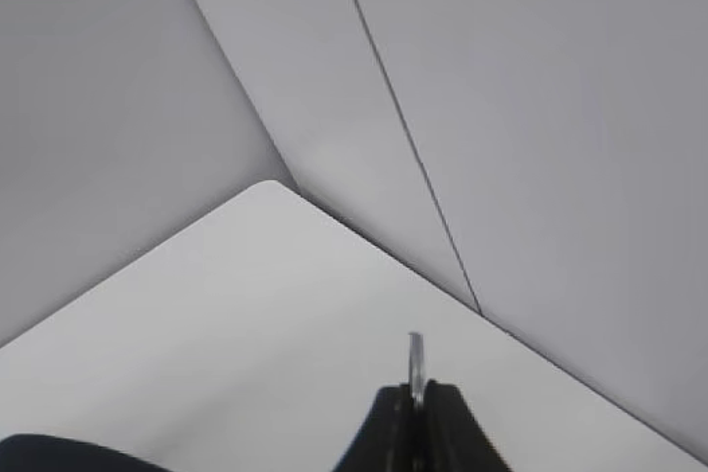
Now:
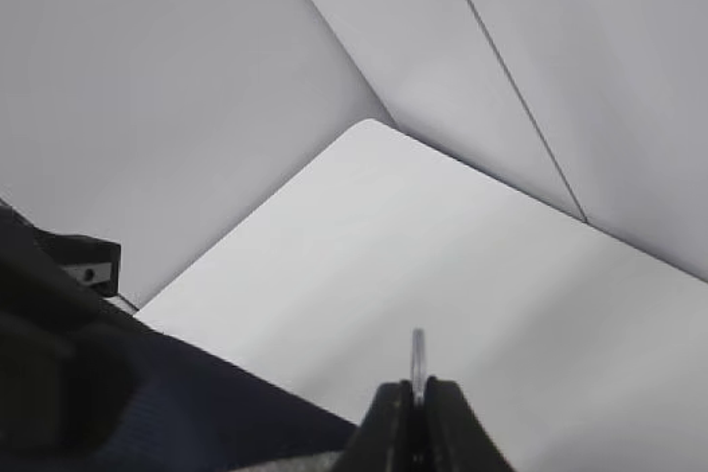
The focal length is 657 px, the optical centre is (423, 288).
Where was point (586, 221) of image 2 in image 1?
[480, 313]
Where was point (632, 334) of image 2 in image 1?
[519, 428]
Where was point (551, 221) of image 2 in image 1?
[448, 308]
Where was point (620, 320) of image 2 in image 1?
[509, 413]
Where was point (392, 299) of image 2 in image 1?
[284, 369]
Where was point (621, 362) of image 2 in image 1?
[509, 455]
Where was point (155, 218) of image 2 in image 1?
[22, 254]
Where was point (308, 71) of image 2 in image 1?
[212, 124]
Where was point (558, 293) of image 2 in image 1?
[452, 381]
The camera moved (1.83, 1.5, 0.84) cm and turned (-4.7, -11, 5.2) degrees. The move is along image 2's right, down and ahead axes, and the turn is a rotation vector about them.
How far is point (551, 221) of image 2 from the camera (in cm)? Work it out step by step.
In image 1: (448, 308)
Lens distortion: small
Without the rotation = (448, 308) rotated by (4.7, 11, -5.2) degrees = (576, 246)
Shift in x = 576 - 551 = 25 px
Pixels from centre = 576 - 423 = 153 px
Depth = (focal length * move right - pixels from centre * move ahead) / shift = (657 * 1.83 - 153 * 0.84) / 25 = (1202.31 - 128.52) / 25 = 1073.79 / 25 = 43.0 cm
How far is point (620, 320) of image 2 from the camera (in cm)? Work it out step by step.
In image 1: (509, 413)
Lens distortion: small
Without the rotation = (509, 413) rotated by (4.7, 11, -5.2) degrees = (649, 348)
Shift in x = 649 - 620 = 29 px
Pixels from centre = 649 - 423 = 226 px
Depth = (focal length * move right - pixels from centre * move ahead) / shift = (657 * 1.83 - 226 * 0.84) / 29 = (1202.31 - 189.84) / 29 = 1012.47 / 29 = 34.9 cm
